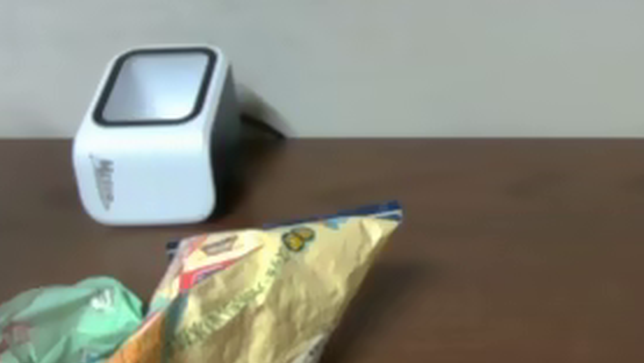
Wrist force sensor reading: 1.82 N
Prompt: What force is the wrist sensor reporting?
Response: 1.82 N

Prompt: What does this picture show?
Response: It shows a white boxy device on a dark brown table, with a yellowish packet and a green plastic-looking wrapper in front of it.

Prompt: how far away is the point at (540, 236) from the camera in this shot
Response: 45.8 centimetres

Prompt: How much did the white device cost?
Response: Can't tell from the photo.

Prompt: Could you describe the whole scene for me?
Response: A white device with a black-rimmed window stands on a dark brown table against a pale grey wall. In front of it is a crinkled, yellowish packet with a dark blue top edge. Part of a light green, crinkled bag or wrapper shows in the lower left corner.

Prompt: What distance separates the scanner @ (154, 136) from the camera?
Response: 51.5 centimetres

